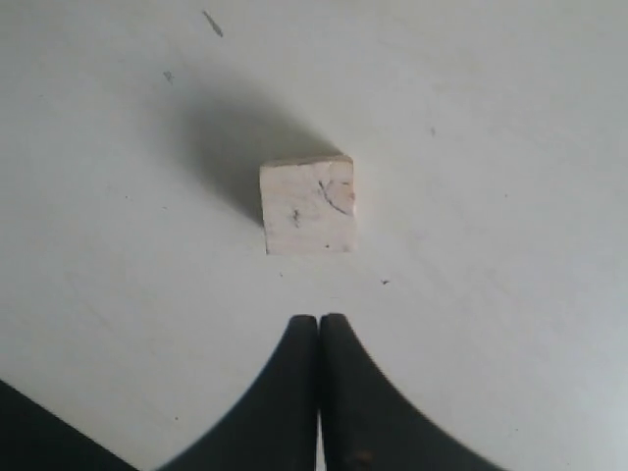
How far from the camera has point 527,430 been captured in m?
0.271

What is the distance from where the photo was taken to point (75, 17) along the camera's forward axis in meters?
0.229

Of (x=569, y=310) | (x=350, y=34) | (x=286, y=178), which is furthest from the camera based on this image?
(x=569, y=310)

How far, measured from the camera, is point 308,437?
0.231ft

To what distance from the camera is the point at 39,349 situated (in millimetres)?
261

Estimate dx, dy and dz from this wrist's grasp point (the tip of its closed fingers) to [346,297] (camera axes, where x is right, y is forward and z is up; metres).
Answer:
(0.017, 0.136, -0.009)

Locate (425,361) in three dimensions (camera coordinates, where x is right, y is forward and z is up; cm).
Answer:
(6.1, 26.3, -7.8)

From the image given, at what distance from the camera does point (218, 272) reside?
0.830 feet

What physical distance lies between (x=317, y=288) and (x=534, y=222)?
11.6cm

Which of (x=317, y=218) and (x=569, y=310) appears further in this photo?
(x=569, y=310)

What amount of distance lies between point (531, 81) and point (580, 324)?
13.0 centimetres

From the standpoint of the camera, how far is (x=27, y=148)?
0.791 feet

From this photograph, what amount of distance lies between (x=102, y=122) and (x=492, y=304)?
0.718 feet

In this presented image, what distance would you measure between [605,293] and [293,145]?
0.181 meters

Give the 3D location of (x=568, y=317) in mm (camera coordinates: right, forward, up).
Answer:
(136, 259, -53)

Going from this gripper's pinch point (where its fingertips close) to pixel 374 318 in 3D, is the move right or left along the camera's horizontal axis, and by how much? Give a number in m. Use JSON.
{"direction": "right", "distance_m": 0.031}

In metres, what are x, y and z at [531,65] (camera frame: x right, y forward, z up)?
(0.105, 0.234, 0.073)

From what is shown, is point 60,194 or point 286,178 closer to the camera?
point 286,178

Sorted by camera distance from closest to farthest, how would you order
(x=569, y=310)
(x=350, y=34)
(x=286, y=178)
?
(x=286, y=178) → (x=350, y=34) → (x=569, y=310)

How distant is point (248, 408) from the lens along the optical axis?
0.077 metres

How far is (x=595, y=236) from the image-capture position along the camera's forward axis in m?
0.250

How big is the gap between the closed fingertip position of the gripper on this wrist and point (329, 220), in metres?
0.094

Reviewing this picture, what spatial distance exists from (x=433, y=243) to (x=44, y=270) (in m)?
0.201

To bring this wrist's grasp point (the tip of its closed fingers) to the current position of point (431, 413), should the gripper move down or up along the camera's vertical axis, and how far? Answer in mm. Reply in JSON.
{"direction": "down", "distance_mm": 75}

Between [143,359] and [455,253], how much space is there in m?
0.175

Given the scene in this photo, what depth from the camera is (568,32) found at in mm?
231
